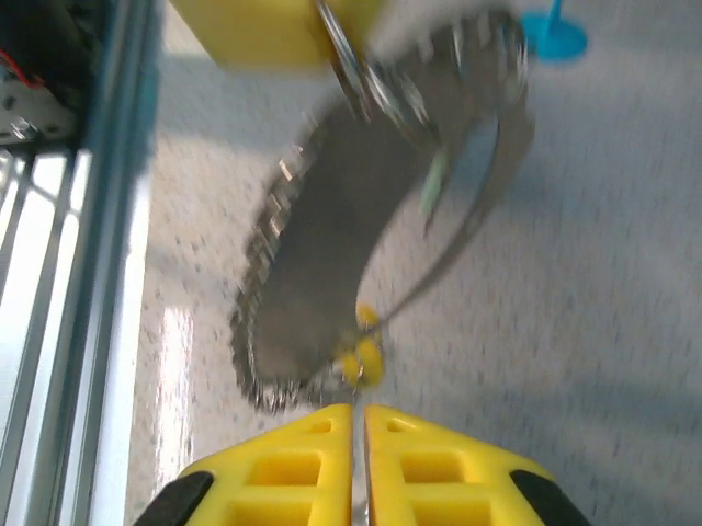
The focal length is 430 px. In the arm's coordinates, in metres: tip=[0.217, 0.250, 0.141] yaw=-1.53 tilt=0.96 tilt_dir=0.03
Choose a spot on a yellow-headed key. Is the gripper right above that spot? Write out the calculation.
Yellow-headed key: pixel (360, 355)
Where the gripper would land: (355, 469)
Offset right in the image ≈ 0.002 m
Offset up in the image ≈ 0.058 m
Image right, in the arm's axes = (cos(yaw), sin(yaw)) = (cos(-1.53), sin(-1.53)) = (0.041, -0.999)
Image up, in the arm's axes = (-sin(yaw), cos(yaw)) = (0.999, 0.041)
Move = offset right × image right + offset up × image up = 0.002 × (0.041, -0.999) + 0.058 × (0.999, 0.041) = (0.058, 0.000) m
New position = tip + move = (0.217, 0.250) + (0.058, 0.000) = (0.275, 0.250) m
Distance to move = √(0.058² + 0.000²) = 0.058 m
Lined up (within 0.02 m)? 0.058 ≥ 0.02, so no
